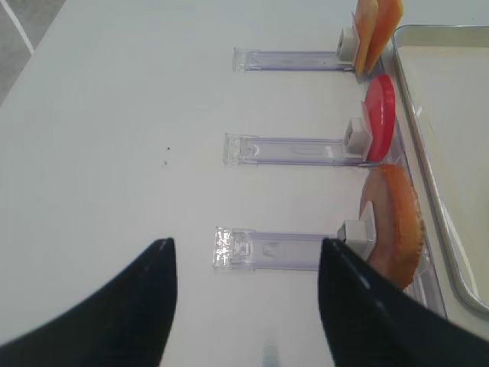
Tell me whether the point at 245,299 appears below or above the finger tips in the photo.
below
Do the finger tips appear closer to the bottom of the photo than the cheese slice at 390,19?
yes
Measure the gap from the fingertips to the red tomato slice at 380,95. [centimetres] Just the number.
26.2
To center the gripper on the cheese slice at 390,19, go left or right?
right
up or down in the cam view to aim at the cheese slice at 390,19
up
